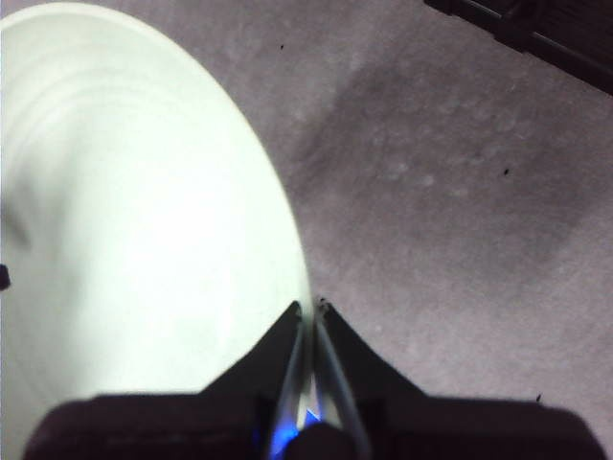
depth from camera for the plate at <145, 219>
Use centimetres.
17.8 centimetres.
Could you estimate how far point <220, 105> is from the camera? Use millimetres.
145 millimetres.
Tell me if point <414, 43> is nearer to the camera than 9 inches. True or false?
False.
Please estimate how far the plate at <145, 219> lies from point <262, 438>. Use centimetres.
13.2 centimetres.
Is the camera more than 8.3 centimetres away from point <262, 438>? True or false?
False.
